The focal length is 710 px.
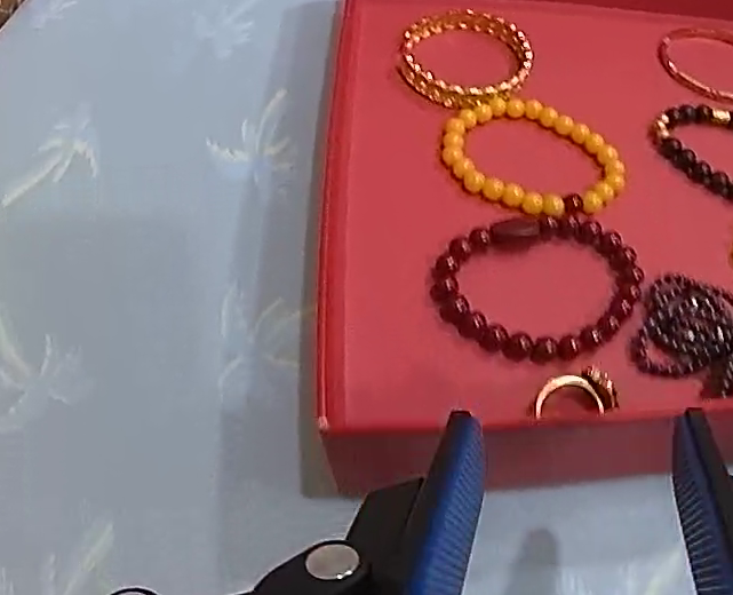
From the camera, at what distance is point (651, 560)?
0.17m

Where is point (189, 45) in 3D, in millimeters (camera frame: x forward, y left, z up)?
(299, 85, 109)

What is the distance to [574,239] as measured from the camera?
23.3cm

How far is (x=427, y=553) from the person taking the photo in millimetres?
87

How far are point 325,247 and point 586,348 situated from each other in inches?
3.53

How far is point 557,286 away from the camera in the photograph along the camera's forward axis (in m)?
0.22

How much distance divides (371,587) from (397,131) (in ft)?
0.68

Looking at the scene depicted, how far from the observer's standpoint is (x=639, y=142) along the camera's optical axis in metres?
0.26

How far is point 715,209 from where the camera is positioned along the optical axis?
24.0cm

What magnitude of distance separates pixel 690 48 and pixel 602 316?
6.69 inches

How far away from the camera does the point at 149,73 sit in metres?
0.29

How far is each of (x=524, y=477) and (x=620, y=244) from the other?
94 mm

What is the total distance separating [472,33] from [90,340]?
207mm

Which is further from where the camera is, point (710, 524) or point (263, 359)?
point (263, 359)

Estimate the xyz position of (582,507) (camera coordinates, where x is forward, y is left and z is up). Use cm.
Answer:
(18.4, -5.7, -5.9)

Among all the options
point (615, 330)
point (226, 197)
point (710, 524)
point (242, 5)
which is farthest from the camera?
point (242, 5)

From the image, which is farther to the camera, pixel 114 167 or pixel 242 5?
pixel 242 5

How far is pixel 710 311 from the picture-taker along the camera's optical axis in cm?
20.8

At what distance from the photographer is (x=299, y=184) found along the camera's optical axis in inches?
9.92

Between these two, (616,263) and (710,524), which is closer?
(710,524)

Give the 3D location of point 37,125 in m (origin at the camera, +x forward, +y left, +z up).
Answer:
(0.273, 0.145, 0.067)

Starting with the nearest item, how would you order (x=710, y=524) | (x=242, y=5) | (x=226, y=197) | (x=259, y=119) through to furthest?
(x=710, y=524), (x=226, y=197), (x=259, y=119), (x=242, y=5)

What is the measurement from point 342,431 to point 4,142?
0.21 meters
